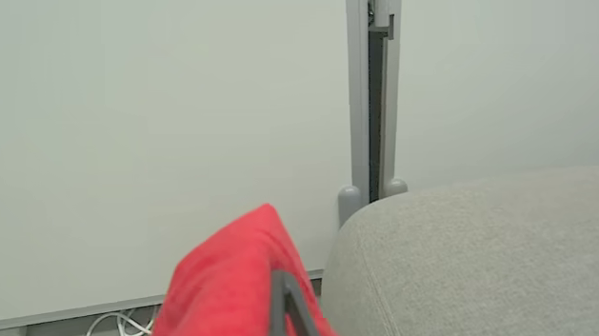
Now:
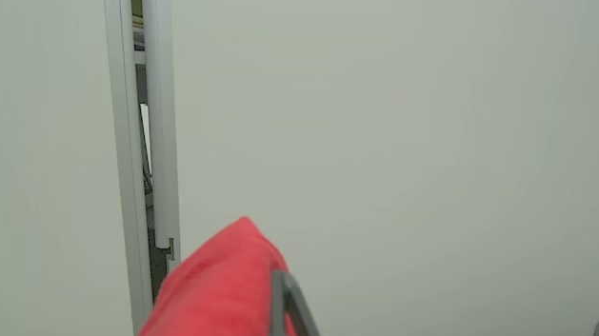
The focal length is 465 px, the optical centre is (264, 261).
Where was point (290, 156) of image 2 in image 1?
out of view
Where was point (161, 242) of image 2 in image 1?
[381, 20]
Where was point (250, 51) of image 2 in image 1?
out of view
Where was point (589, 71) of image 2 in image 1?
out of view
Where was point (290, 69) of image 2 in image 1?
out of view
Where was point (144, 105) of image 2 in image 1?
out of view
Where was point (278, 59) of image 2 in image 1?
out of view
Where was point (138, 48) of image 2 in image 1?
out of view
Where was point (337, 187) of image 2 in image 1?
out of view
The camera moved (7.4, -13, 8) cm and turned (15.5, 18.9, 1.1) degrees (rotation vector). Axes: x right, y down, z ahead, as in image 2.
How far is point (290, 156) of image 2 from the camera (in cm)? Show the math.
In image 1: out of view, so can't triangulate
Depth: about 67.9 cm
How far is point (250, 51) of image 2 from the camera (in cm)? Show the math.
In image 1: out of view, so can't triangulate
Depth: about 61.2 cm
